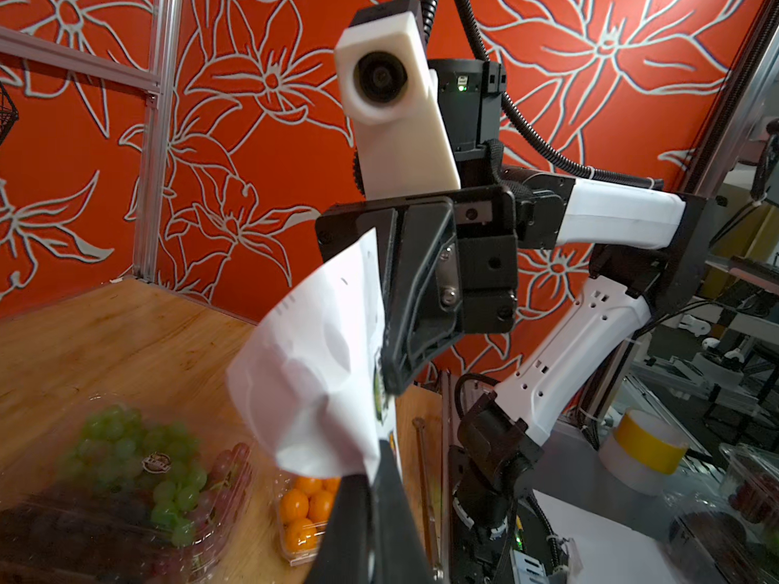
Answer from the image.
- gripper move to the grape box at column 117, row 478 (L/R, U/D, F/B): left 22.1 centimeters, down 21.9 centimeters, forward 13.6 centimeters
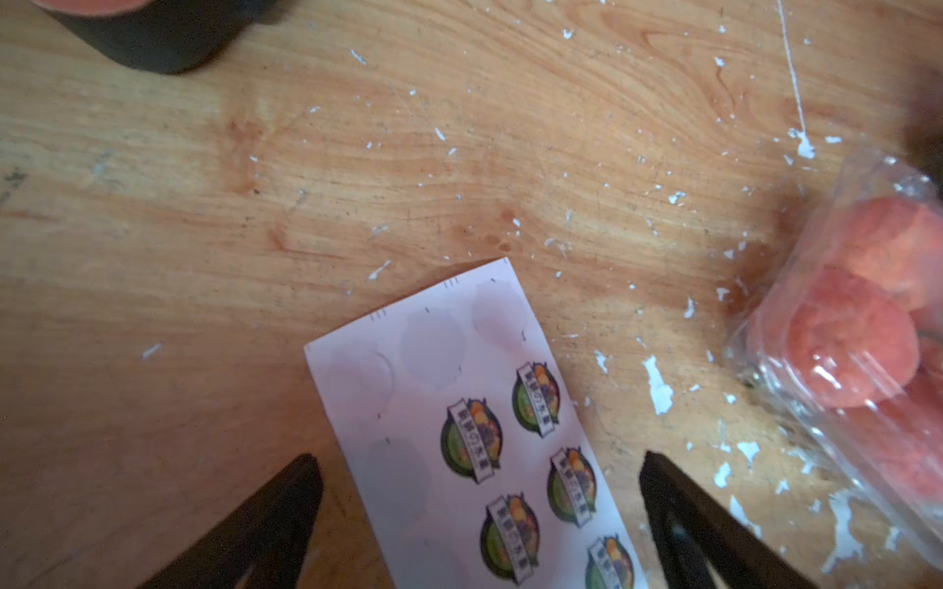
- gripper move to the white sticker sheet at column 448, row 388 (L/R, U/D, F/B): left 0.9 centimeters, up 1.1 centimeters, forward 2.0 centimeters
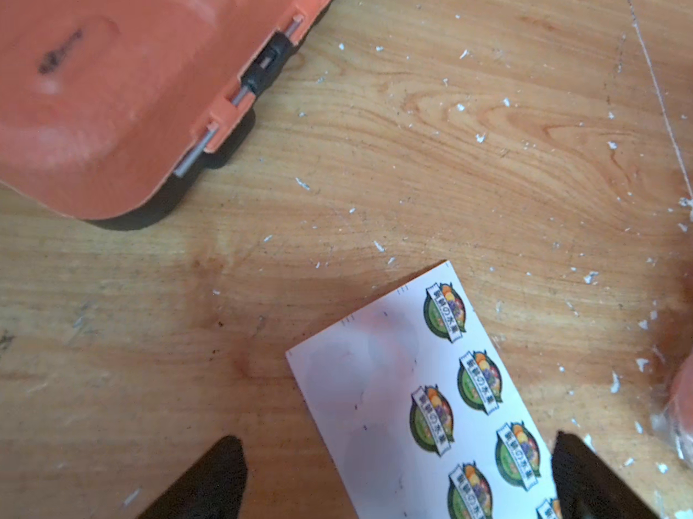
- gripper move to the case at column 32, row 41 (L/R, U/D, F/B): left 8.5 centimeters, up 8.9 centimeters, forward 3.5 centimeters
